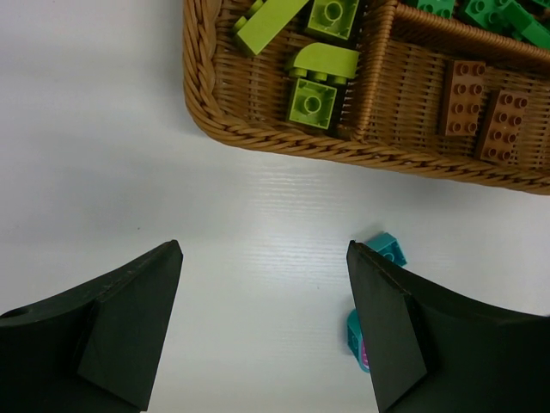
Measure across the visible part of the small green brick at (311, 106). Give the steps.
Real span ≈ 3.2 cm
Edges: (307, 124), (317, 83)
Span in pixels = sqrt((317 - 307)^2 + (124 - 83)^2) = 42 px
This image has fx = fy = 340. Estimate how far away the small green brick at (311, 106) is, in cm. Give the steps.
Depth = focal length * real span / span in pixels = 340 * 3.2 / 42 = 25.9 cm
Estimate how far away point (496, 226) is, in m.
0.36
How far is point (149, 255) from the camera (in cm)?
12.5
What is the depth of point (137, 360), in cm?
10.4
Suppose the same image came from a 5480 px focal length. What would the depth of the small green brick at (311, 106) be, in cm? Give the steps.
Depth = focal length * real span / span in pixels = 5480 * 3.2 / 42 = 417.5 cm
